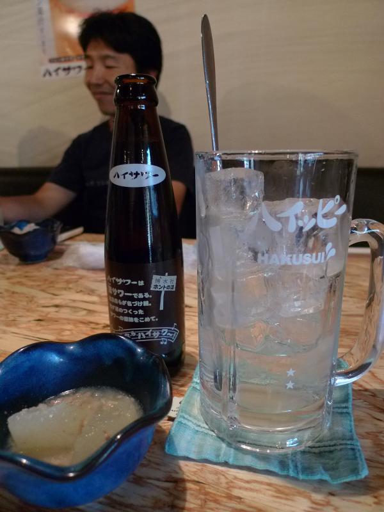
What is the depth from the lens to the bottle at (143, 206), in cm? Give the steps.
Edges: (145, 74), (143, 347)
Real size across the view ≈ 19.3 cm
Size in the image = √((145 - 143)² + (347 - 74)²) = 273 px
Focal length ≈ 350 px
Depth = focal length · real size / size in the image = 350 · 19.3 / 273 = 24.7 cm
